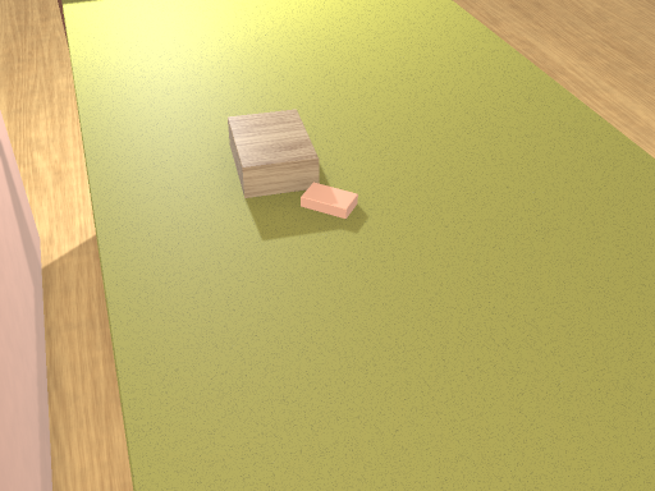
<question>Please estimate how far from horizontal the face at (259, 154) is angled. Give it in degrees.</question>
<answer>0 deg</answer>
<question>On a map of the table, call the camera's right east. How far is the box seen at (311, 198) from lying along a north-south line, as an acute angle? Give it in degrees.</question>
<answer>66 deg</answer>
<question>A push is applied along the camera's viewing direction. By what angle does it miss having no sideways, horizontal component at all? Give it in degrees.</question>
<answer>51 deg</answer>
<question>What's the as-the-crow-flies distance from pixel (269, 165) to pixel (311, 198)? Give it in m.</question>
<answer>0.07 m</answer>
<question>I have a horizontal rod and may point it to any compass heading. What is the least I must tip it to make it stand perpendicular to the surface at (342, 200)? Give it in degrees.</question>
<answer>89 deg</answer>
